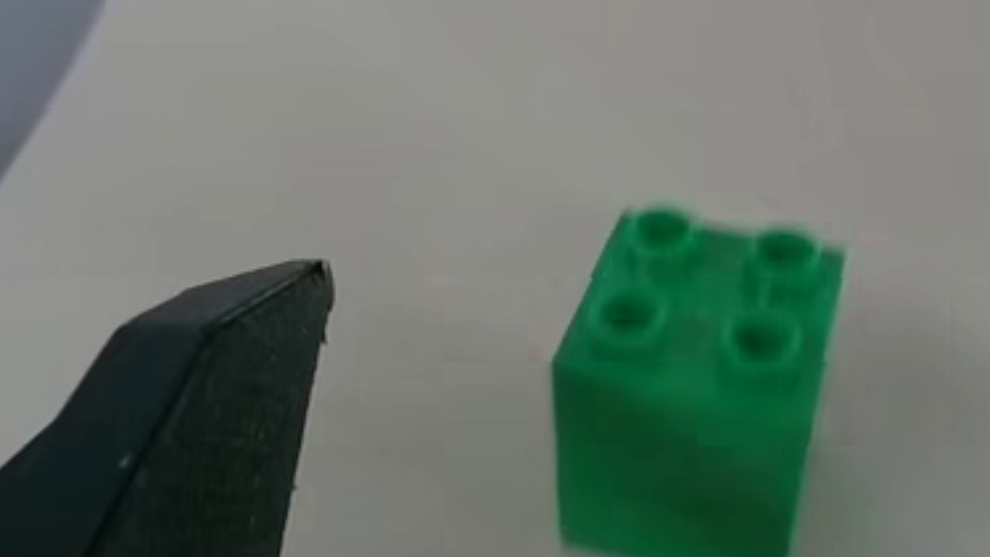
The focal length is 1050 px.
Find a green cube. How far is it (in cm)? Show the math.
Position in the image: (700, 392)
Edge pixels: (553, 371), (815, 422)
Apparent span = sqrt((815 - 553)**2 + (422 - 371)**2) = 267 px
True span ~ 3.2 cm
Depth = focal length * true span / apparent span = 1050 * 3.2 / 267 = 12.6 cm
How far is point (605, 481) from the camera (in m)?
0.14
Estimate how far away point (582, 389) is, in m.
0.13
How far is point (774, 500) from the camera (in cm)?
12.8
